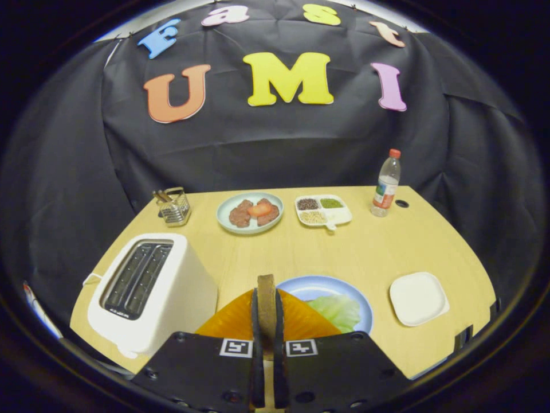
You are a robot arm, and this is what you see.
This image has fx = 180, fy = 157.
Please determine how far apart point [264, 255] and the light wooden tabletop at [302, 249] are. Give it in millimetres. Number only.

91

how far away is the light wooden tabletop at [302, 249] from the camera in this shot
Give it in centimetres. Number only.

42.8

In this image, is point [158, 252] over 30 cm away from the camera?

No

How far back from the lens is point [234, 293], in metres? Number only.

0.322

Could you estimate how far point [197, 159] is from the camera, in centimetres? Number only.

74.6

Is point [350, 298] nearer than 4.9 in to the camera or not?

No

